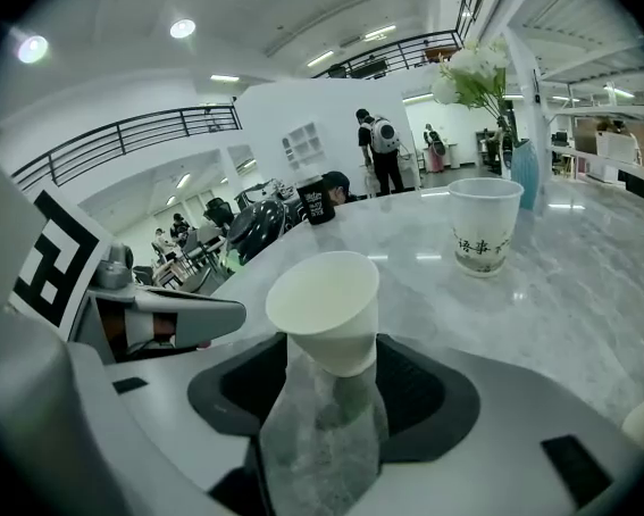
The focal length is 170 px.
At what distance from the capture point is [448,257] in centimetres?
18.4

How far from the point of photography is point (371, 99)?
2361 mm

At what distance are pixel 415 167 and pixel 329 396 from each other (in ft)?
10.991

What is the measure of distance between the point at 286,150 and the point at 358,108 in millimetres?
1766

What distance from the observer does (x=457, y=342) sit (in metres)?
0.103

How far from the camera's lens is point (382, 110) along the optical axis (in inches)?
94.83

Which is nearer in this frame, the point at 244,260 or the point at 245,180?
the point at 244,260

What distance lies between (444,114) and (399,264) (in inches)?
215.40

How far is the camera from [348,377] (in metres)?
0.117

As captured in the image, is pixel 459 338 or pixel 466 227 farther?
pixel 466 227

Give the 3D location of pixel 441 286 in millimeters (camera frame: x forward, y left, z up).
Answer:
(153, -121, -30)

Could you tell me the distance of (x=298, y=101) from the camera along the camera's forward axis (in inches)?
109.60

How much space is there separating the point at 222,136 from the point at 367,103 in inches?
138.31

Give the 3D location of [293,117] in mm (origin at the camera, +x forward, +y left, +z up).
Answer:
(2998, 624, 2971)

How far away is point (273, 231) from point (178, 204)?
603.8cm

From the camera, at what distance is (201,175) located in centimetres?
422.3

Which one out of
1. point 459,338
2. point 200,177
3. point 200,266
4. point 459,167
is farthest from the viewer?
point 200,177

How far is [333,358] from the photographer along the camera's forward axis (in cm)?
9.2

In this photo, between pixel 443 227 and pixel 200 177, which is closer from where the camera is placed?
pixel 443 227

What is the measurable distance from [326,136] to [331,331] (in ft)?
12.559

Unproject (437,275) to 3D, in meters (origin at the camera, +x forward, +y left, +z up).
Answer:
(0.167, -0.127, -0.020)

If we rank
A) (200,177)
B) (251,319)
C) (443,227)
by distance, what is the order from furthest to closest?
(200,177) > (443,227) > (251,319)

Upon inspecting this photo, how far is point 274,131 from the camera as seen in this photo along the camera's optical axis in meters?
3.303
